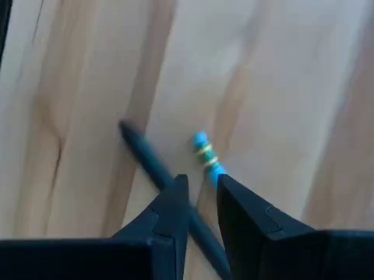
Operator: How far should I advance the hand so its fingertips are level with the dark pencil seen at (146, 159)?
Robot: ~2.9 centimeters
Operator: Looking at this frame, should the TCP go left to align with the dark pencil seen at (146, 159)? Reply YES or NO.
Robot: YES
